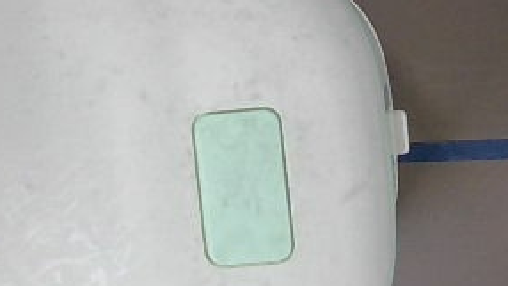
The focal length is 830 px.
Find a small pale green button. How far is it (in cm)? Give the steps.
Location: (238, 146)
Endpoints: (235, 110), (250, 264)
Size in the image = sqrt((250 - 235)^2 + (264 - 110)^2) = 155 px
True size: about 4.5 cm
Distance = focal length * true size / size in the image = 830 * 4.5 / 155 = 24.1 cm
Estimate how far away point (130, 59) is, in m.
0.241
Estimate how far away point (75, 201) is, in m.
0.243
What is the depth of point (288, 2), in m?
0.241
